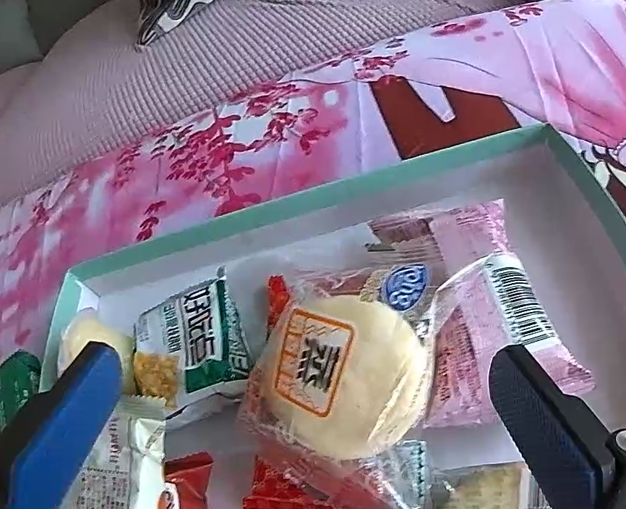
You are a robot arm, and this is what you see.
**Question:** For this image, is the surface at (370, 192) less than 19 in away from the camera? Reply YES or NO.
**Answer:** YES

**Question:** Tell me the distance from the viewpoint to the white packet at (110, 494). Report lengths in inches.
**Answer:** about 5.4 in

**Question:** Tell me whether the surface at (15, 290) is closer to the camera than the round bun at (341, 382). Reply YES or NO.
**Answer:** NO

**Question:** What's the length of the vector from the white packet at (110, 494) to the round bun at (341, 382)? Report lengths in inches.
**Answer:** about 4.0 in

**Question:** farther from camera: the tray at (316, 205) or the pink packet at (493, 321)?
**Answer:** the tray

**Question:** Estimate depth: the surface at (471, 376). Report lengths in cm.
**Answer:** about 13.8 cm

